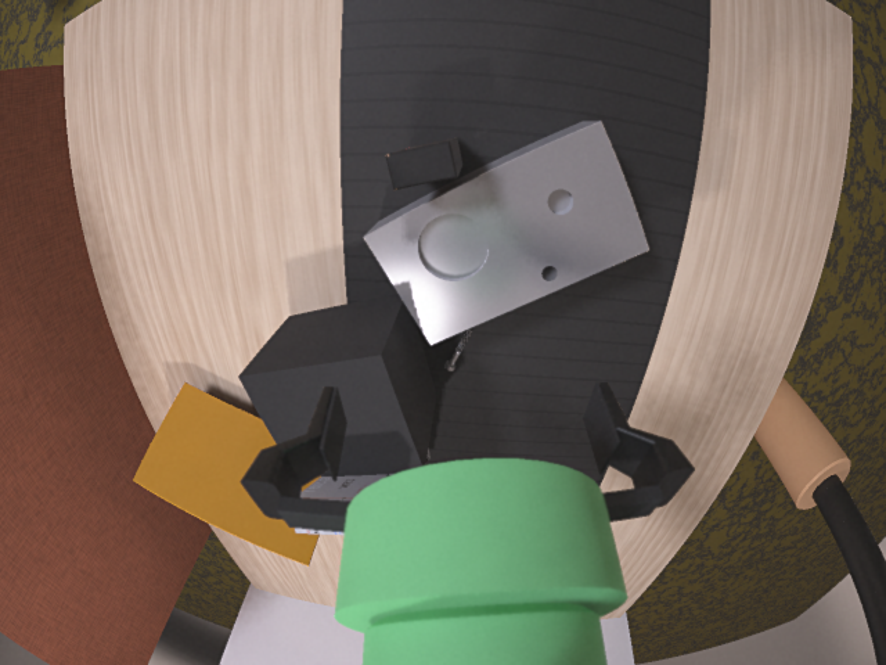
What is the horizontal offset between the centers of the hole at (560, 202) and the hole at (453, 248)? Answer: 5.9 cm
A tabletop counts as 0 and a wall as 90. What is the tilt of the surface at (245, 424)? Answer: 67 deg
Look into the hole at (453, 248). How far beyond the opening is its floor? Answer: 0.4 cm
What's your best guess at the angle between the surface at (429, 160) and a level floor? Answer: 0 deg
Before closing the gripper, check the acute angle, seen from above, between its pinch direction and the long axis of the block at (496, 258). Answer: 28 deg
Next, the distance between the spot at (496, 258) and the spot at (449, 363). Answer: 9.4 cm
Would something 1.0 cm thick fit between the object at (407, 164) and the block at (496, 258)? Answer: No
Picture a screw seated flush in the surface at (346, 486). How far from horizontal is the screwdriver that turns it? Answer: 28 deg
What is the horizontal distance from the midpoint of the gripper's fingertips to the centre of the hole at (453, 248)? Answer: 3.8 cm
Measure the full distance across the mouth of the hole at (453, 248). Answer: 3.6 cm
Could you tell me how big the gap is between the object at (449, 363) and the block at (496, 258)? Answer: 1.4 cm
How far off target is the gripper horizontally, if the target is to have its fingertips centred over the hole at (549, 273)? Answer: 4.7 cm
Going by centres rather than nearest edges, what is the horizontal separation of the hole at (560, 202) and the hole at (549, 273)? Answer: 3.8 cm
